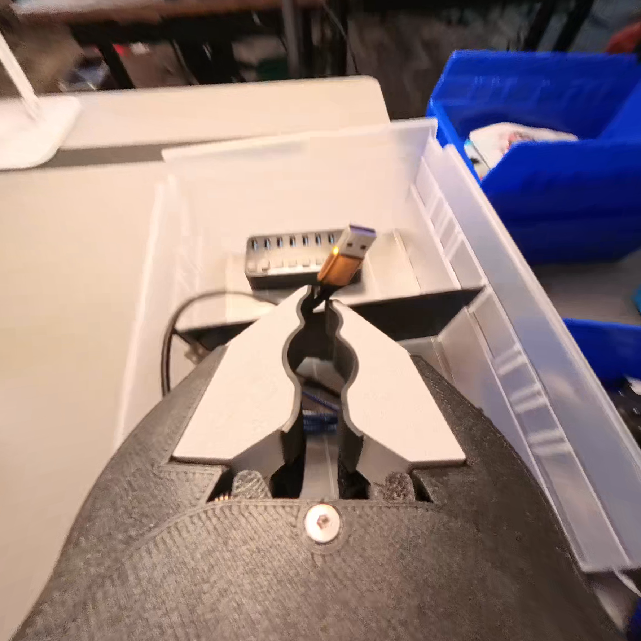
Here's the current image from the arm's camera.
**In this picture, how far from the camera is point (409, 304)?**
The camera sees point (409, 304) at a depth of 19.0 centimetres.

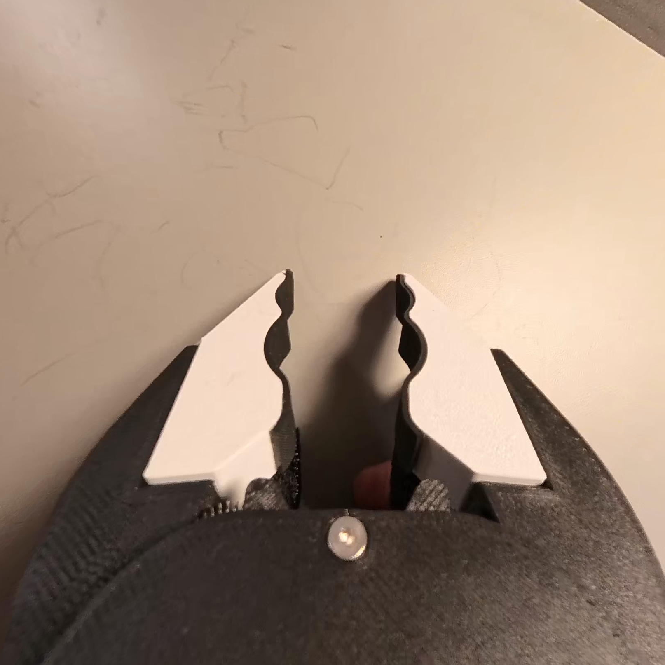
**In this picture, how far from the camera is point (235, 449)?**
The camera sees point (235, 449) at a depth of 7.0 centimetres.

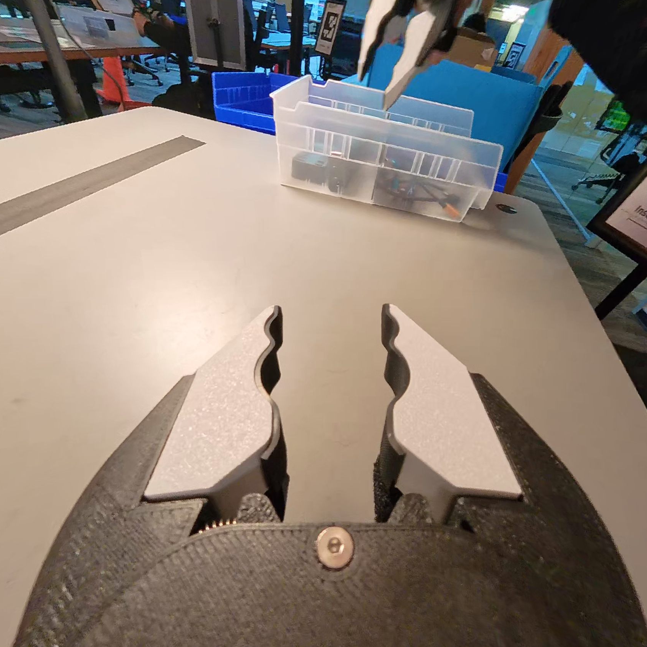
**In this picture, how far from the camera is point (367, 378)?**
The camera sees point (367, 378) at a depth of 22.4 centimetres.

